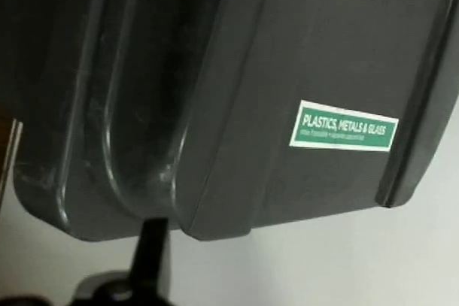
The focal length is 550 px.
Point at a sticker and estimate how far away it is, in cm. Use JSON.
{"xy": [345, 126], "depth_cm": 42.6}
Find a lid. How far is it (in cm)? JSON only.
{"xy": [368, 39], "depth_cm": 41.9}
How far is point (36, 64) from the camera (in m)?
0.34
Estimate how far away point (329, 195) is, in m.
0.45
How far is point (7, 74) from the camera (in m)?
0.36
